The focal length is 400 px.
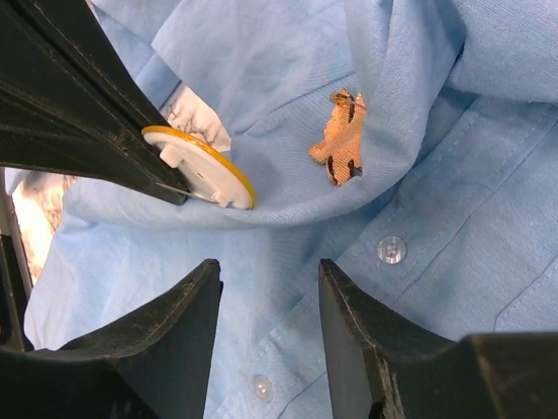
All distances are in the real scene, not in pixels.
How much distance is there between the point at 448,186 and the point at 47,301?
1.014ft

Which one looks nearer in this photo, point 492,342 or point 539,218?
point 492,342

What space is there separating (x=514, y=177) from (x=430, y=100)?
5.5cm

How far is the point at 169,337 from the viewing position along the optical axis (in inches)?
3.29

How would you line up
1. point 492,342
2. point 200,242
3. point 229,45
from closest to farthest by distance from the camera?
point 492,342, point 229,45, point 200,242

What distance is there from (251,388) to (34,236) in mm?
279

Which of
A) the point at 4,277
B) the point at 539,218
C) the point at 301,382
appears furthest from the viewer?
the point at 4,277

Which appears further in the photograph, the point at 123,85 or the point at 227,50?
the point at 227,50

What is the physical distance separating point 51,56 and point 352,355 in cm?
9.6

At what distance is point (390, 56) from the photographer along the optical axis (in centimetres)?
10.5

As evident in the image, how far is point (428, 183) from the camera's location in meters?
0.159

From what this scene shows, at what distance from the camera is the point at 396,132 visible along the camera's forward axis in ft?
0.359

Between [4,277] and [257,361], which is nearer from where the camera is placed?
[257,361]

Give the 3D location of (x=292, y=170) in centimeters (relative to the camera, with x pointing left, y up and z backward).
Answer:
(-0.5, 1.5, -14.9)

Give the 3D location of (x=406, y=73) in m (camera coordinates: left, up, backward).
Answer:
(-0.034, 0.036, -0.106)

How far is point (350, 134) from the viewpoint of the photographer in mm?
140

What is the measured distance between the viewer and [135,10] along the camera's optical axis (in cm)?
23.8

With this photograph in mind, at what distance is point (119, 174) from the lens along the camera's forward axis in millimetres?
133

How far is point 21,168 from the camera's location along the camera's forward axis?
0.131m

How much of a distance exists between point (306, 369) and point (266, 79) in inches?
5.03

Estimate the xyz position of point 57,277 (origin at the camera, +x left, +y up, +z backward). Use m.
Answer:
(0.173, -0.053, -0.308)

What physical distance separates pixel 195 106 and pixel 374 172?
0.174 m

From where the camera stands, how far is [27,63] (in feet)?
0.300
